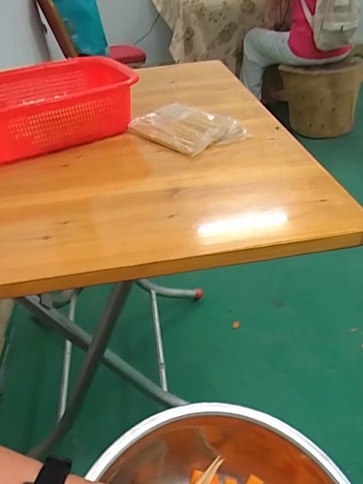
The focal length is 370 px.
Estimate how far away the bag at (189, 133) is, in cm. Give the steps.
Edges: (128, 125), (249, 135)
True size ≈ 19.4 cm
Size in the image = √((249 − 128)² + (135 − 125)²) = 121 px
Depth = focal length × true size / size in the image = 370 × 19.4 / 121 = 59.3 cm
